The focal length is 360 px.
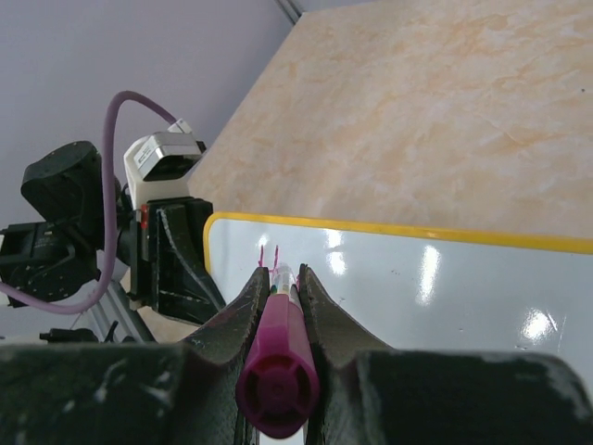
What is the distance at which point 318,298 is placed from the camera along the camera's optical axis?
0.104 m

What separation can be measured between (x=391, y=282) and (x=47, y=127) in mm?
678

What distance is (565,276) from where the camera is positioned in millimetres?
148

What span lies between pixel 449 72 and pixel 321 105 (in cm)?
20.8

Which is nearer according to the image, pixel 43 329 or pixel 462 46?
pixel 462 46

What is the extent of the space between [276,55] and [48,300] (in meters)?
0.652

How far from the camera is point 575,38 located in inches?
15.33

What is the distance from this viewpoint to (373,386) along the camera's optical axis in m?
0.034

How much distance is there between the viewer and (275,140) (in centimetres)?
63.7

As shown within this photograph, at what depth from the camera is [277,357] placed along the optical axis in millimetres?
67

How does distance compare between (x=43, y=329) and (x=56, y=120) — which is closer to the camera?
(x=56, y=120)

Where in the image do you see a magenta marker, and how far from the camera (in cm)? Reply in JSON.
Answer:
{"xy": [279, 366], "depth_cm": 6.6}

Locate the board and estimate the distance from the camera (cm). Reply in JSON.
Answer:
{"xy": [426, 288], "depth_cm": 19.0}

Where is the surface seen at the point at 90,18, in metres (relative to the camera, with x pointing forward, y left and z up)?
(0.616, 0.354, 0.356)

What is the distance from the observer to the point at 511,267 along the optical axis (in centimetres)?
16.1

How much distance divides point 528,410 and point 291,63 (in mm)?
780

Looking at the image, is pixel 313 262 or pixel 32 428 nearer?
pixel 32 428

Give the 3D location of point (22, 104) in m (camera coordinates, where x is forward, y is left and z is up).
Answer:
(0.598, 0.456, 0.202)

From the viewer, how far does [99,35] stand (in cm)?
63.1
